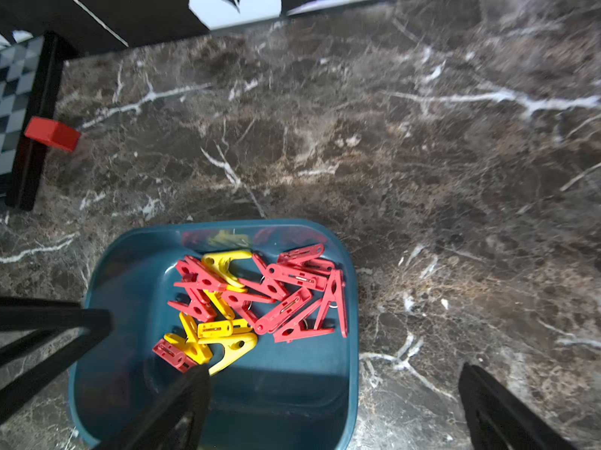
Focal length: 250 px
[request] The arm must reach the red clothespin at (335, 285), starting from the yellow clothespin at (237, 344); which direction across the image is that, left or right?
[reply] right
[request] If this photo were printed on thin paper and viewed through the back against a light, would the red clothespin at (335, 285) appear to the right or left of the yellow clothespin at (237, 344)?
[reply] left
